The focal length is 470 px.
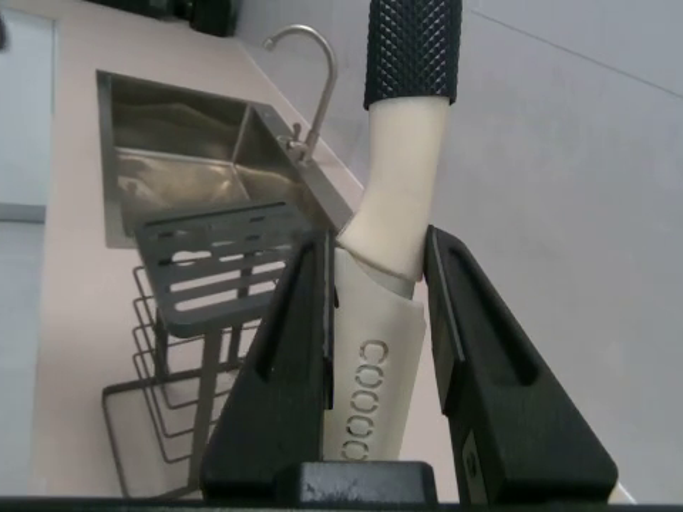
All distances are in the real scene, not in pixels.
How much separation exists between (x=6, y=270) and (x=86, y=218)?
1.17 m

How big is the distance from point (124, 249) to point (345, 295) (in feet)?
2.01

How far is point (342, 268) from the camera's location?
0.11m

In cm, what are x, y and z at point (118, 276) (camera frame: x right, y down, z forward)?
(-28.7, 2.7, 59.7)

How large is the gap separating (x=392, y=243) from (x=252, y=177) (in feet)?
3.36

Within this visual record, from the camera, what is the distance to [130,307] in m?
0.56

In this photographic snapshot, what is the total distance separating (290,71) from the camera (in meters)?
1.29

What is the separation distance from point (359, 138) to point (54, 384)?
73.6 cm

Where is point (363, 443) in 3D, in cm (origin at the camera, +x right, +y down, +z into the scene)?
(0.6, 4.9, 12.1)

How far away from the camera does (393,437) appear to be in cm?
12.5

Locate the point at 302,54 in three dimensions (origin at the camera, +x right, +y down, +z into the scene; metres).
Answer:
(-0.104, -0.534, 1.228)

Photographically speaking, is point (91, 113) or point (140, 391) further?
point (91, 113)

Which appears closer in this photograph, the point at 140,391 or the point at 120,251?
the point at 140,391

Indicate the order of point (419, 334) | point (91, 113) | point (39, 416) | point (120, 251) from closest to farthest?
1. point (419, 334)
2. point (39, 416)
3. point (120, 251)
4. point (91, 113)

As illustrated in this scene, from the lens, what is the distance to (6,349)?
1320mm

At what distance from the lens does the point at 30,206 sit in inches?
62.08

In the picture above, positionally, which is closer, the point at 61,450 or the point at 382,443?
the point at 382,443

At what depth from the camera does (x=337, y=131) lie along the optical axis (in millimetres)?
1074

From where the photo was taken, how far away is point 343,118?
3.459 feet

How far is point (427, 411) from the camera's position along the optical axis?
1.916 feet

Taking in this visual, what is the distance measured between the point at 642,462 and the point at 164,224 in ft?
1.82

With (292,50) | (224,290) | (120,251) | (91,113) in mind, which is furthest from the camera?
(292,50)

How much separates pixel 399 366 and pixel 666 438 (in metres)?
0.52
